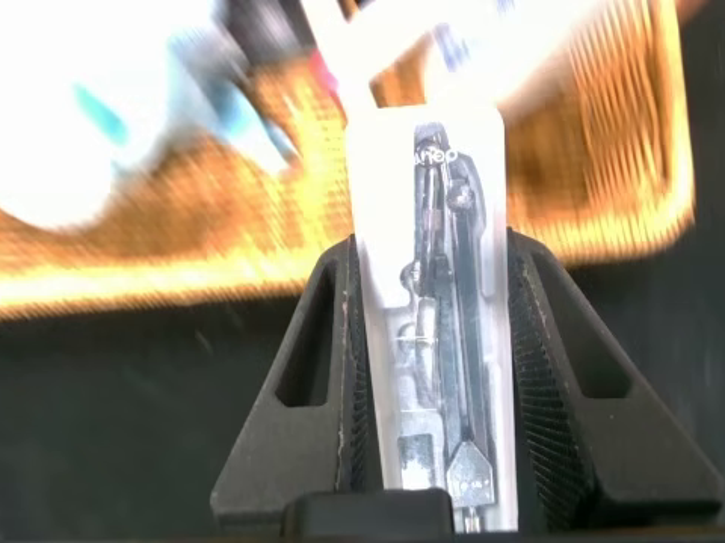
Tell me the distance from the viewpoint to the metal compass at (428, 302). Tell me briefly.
I'd say 11.4 cm.

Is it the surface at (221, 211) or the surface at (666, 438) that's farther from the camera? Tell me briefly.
The surface at (221, 211) lies farther out.

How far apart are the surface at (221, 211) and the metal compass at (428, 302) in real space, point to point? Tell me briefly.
Somewhere around 14.4 cm.

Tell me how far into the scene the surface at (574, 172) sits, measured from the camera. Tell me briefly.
I'd say 23.3 cm.

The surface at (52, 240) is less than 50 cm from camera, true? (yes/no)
yes

